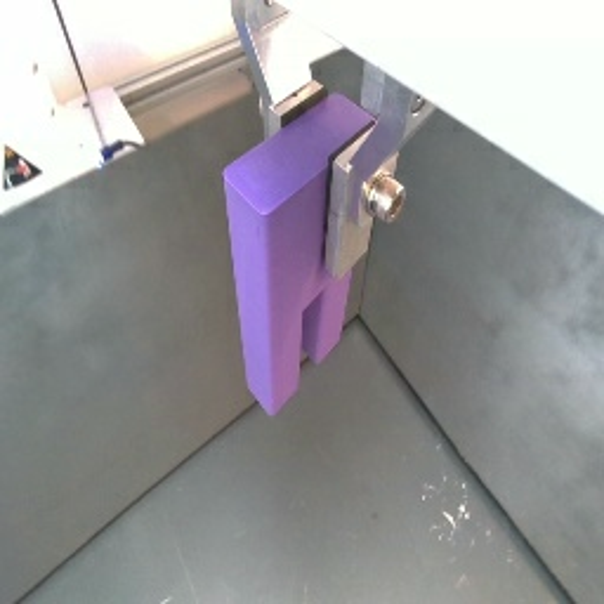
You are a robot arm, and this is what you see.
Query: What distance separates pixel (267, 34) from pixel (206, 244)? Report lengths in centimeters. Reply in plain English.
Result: 22.5 cm or so.
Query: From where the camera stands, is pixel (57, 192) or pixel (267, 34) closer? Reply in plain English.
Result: Going with pixel (267, 34).
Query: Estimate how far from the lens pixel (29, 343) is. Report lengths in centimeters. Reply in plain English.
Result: Estimated at 28.2 cm.
